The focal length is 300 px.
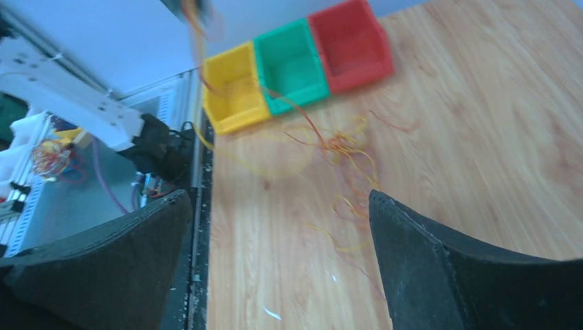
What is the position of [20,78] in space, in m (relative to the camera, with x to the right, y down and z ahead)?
(-0.336, -0.107, 0.367)

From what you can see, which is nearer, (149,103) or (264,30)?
(264,30)

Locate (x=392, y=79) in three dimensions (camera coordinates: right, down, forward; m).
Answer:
(0.198, -0.160, 0.561)

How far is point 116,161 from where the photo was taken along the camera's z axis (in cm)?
71.0

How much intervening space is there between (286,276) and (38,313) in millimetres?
419

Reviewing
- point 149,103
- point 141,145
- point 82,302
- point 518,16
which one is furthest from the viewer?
point 149,103

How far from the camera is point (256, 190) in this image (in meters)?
0.545

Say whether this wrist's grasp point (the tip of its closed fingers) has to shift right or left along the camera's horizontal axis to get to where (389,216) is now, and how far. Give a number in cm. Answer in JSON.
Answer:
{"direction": "right", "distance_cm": 4.6}

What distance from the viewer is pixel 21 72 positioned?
14.42 inches

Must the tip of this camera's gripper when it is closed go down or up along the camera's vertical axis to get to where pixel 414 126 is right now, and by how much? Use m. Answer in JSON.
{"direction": "up", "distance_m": 0.081}

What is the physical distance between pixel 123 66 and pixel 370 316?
0.796 meters

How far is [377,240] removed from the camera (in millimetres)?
131

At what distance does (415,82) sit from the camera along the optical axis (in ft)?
1.772

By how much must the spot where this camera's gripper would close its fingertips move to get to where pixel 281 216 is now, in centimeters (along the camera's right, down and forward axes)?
(-0.6, 7.2, 35.5)

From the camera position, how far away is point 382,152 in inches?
19.54

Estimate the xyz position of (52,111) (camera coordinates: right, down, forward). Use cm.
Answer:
(-33.4, -7.4, 41.4)

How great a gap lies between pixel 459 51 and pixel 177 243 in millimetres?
599

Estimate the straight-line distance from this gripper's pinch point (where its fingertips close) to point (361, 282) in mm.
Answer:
323

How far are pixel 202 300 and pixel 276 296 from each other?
0.433ft

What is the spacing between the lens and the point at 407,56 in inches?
22.64

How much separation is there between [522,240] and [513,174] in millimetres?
93

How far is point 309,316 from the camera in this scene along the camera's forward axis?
415 millimetres

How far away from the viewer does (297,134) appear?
0.574m

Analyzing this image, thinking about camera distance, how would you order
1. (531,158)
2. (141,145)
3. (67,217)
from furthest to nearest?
(67,217) > (141,145) > (531,158)

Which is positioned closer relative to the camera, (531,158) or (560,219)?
(560,219)

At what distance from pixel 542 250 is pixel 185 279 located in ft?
1.706

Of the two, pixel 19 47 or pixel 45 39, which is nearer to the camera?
pixel 19 47
